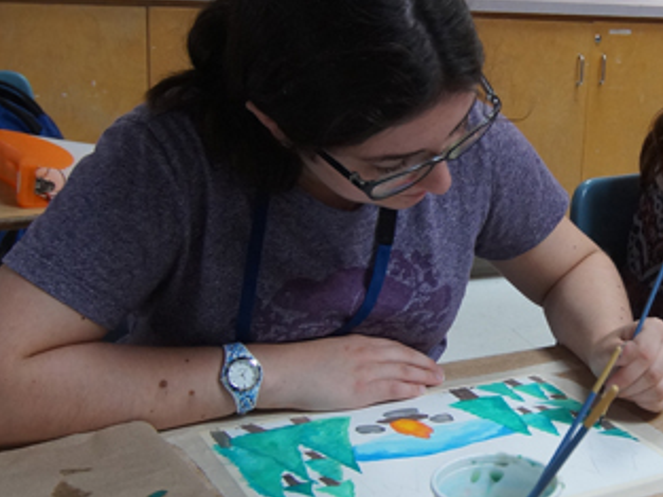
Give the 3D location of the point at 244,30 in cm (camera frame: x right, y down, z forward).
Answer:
(-7, -18, 96)

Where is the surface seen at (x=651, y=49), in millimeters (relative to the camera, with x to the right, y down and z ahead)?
(1097, -695, 3762)

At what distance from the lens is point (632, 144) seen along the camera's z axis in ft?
12.7

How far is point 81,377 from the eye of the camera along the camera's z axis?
0.98 metres

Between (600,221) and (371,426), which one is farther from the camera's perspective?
(600,221)

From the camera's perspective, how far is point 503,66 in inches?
140

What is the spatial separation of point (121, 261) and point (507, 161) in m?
0.43

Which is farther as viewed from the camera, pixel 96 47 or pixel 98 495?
pixel 96 47

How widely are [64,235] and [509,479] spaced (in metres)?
0.49

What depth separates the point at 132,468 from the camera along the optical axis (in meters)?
0.88

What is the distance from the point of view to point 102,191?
1.02 meters

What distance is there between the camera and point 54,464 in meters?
0.90

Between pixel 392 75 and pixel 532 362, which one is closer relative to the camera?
pixel 392 75

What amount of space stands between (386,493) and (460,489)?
8.5 inches

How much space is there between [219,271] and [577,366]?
36 centimetres

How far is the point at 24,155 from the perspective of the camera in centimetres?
187

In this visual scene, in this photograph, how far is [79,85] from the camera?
3272 mm

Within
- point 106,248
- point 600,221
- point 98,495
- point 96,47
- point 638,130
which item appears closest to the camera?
point 98,495

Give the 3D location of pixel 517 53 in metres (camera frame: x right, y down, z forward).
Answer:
(0.59, -0.63, 3.56)

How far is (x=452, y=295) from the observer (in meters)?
1.22

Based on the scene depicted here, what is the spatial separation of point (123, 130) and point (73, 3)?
227 centimetres

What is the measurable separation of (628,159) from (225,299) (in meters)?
3.00

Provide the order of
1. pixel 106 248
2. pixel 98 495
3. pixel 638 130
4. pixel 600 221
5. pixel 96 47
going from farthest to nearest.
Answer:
pixel 638 130 → pixel 96 47 → pixel 600 221 → pixel 106 248 → pixel 98 495
